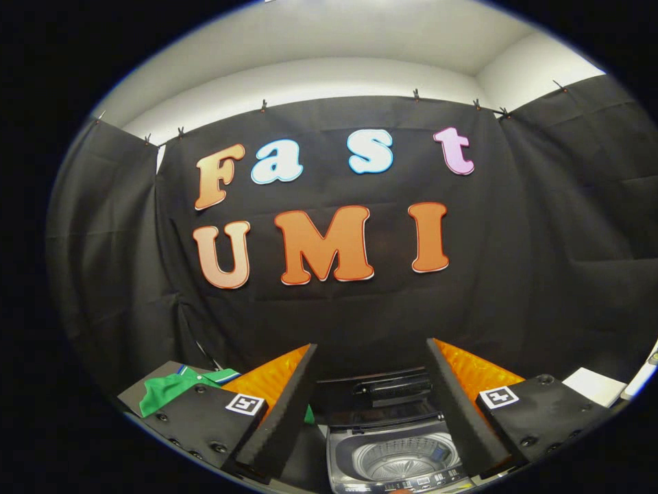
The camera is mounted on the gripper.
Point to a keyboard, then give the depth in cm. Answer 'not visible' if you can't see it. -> not visible
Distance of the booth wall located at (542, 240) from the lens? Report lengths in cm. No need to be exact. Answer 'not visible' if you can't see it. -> 69 centimetres
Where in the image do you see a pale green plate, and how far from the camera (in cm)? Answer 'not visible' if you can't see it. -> not visible
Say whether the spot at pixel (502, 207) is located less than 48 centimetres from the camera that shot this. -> nope
